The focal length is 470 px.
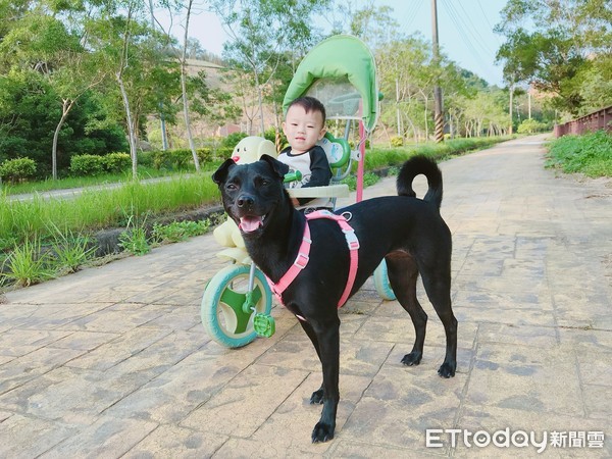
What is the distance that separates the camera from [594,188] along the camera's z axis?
909 centimetres

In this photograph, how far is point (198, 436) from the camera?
209 centimetres

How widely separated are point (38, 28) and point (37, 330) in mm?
14592

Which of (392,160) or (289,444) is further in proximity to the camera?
(392,160)

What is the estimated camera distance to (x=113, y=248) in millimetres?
5980

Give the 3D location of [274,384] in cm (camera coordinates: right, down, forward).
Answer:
(-17, 83, 253)

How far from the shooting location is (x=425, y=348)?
2.86 metres

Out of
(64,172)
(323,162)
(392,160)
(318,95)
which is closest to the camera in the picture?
(323,162)

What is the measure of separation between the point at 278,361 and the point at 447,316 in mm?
1014

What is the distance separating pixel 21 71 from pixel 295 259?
775 inches

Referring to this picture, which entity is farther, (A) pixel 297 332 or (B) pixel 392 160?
(B) pixel 392 160

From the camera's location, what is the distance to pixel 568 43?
27.9 m

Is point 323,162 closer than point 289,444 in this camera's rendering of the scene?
No

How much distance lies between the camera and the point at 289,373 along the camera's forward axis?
2631 millimetres

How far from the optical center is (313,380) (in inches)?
99.4

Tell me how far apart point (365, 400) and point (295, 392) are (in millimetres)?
371

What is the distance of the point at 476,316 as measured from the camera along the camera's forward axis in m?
3.27

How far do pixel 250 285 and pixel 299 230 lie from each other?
0.97 m

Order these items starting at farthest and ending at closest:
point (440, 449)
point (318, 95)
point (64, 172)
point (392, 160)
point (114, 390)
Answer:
point (64, 172) → point (392, 160) → point (318, 95) → point (114, 390) → point (440, 449)

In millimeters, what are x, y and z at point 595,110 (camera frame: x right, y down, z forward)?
(12716, -5226, 20625)

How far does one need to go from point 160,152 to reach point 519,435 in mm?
23674

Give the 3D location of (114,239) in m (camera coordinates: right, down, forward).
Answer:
(-2.45, 0.12, 6.00)

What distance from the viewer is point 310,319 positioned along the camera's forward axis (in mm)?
2031
